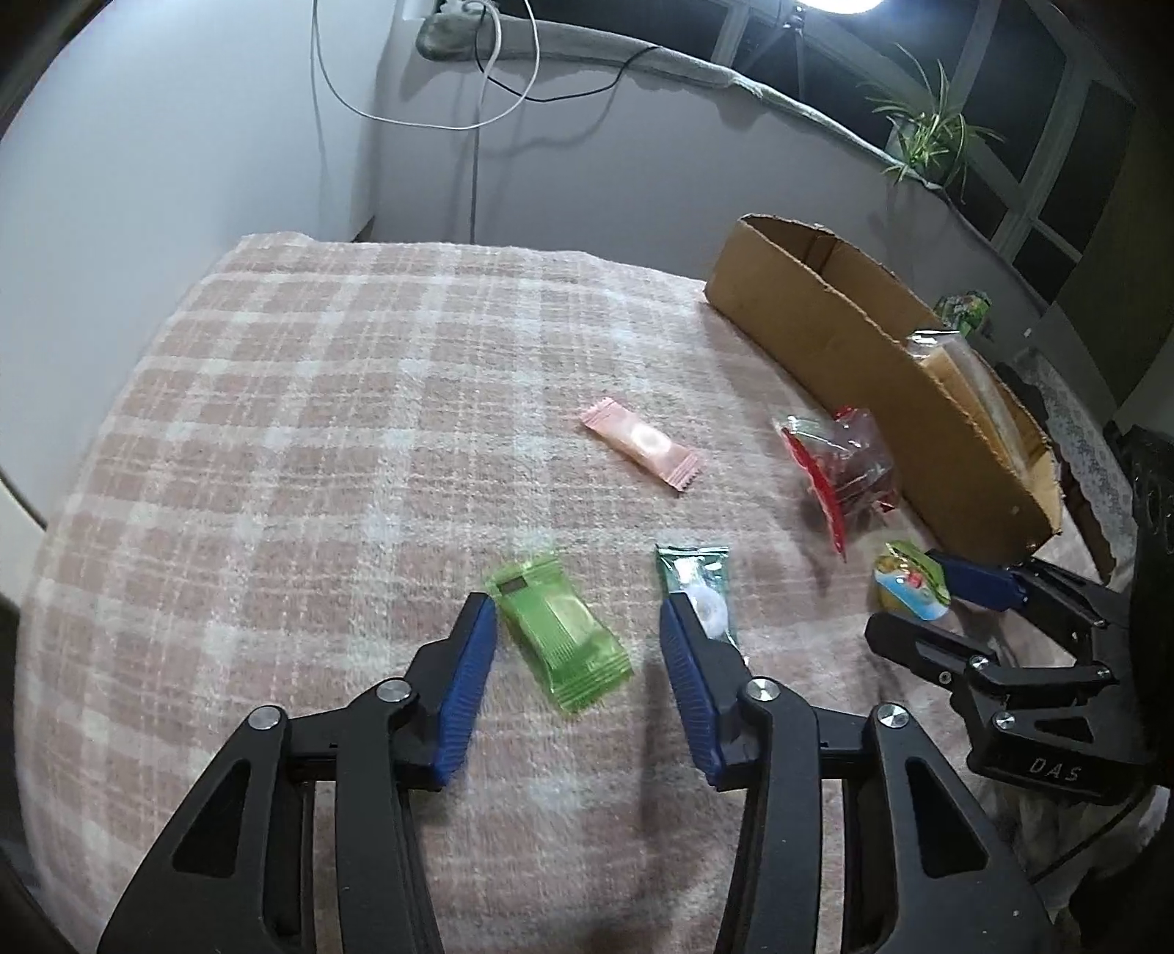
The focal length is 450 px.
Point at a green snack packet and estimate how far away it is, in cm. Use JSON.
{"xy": [572, 654], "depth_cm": 11.2}
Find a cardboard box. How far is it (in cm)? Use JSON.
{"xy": [805, 293], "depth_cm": 19.7}
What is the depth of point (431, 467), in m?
0.144
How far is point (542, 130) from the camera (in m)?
0.467
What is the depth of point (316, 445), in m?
0.138
